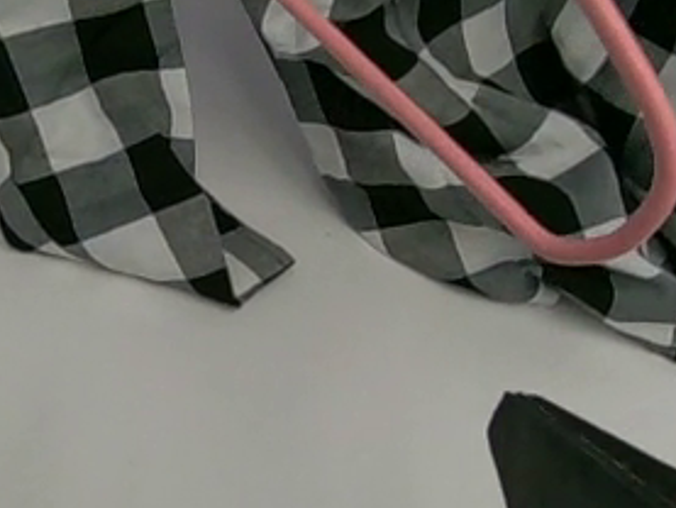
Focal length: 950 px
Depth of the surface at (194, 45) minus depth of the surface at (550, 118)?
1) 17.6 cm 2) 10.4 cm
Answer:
2
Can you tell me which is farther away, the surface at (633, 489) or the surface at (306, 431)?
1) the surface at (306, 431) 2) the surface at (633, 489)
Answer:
1
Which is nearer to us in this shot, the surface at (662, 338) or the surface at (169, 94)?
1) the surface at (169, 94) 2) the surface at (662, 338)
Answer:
1
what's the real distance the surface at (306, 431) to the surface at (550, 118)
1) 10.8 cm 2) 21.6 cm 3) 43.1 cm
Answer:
2
